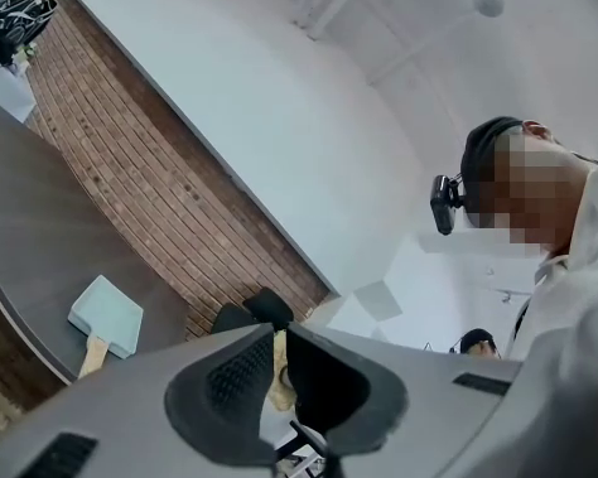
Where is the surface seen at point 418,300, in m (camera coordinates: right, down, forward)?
(0.977, 0.502, 1.421)

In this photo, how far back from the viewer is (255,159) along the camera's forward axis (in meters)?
0.966

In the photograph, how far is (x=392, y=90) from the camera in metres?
1.466

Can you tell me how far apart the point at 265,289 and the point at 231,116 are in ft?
3.312

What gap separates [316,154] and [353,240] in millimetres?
624

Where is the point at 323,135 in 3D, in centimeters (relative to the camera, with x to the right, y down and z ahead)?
(17.7, -69.4, 119.1)

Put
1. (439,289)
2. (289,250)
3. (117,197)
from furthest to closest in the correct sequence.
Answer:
1. (439,289)
2. (289,250)
3. (117,197)

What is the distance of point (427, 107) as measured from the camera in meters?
1.407

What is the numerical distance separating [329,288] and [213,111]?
130.8cm

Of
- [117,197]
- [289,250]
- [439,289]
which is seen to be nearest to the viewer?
[117,197]

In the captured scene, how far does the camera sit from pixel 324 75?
4.027 ft

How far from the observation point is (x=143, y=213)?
0.799 m

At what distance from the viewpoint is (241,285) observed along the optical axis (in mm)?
1077

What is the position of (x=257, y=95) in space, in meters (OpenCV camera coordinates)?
(-0.228, -0.872, 0.965)

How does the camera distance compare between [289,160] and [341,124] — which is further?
[341,124]

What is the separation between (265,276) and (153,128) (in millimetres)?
1120

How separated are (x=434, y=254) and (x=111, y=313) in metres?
2.058

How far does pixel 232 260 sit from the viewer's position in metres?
1.050

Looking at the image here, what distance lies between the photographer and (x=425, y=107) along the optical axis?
1.415 m

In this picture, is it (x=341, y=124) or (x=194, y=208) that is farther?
(x=341, y=124)

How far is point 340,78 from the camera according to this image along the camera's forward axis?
1304 millimetres

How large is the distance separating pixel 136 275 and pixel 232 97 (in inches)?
41.44

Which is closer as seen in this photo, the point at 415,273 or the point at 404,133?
the point at 415,273
